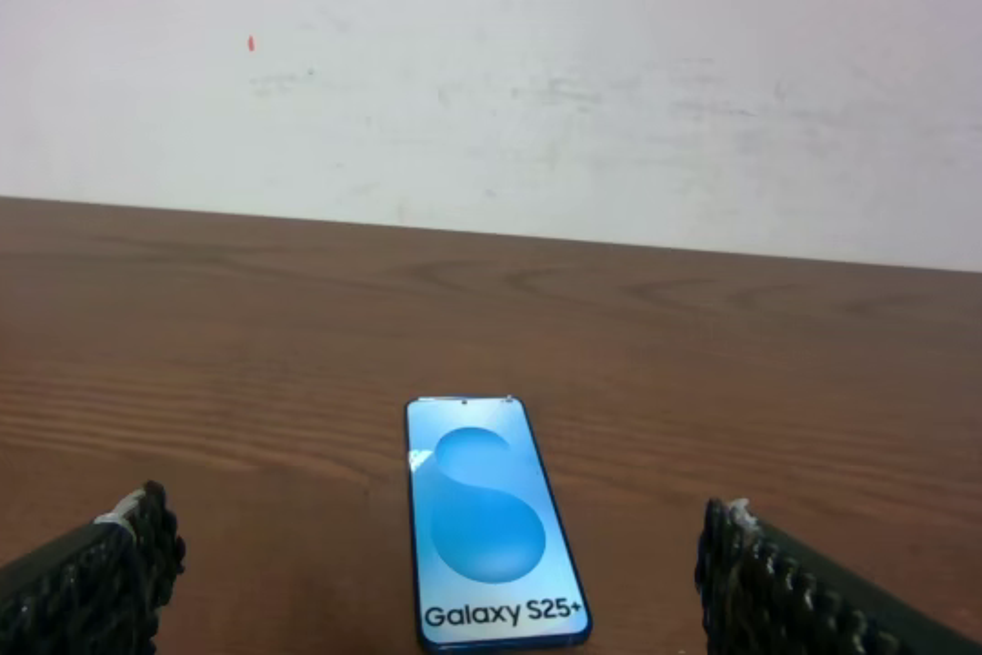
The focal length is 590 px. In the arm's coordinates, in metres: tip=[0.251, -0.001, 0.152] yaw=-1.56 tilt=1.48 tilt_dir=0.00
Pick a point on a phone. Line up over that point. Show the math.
Phone: at (501, 599)
Spot straight below the gripper: below the image
Gap right in the image: about 0.035 m
Gap up in the image: about 0.094 m
Image right, in the arm's axes = (cos(yaw), sin(yaw)) = (cos(-1.56), sin(-1.56)) = (0.011, -1.000)
Image up, in the arm's axes = (-sin(yaw), cos(yaw)) = (1.000, 0.011)
Move = gap right * image right + gap up * image up = 0.035 * (0.011, -1.000) + 0.094 * (1.000, 0.011) = (0.094, -0.034) m
New position = tip + move = (0.251, -0.001) + (0.094, -0.034) = (0.345, -0.035) m
Length of the move = sqrt(0.094^2 + (-0.034)^2) = 0.100 m
Already lined up (within 0.02 m)? 0.100 >= 0.02, so no
